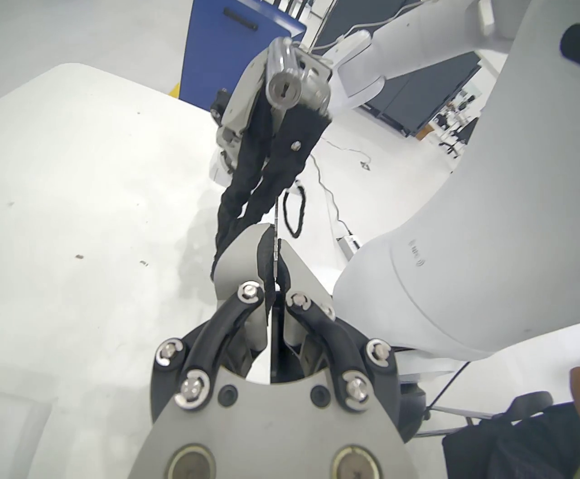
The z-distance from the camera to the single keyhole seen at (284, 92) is 11.6 cm.
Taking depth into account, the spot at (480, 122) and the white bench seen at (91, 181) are 56.0 cm apart.
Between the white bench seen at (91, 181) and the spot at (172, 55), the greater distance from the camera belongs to the spot at (172, 55).
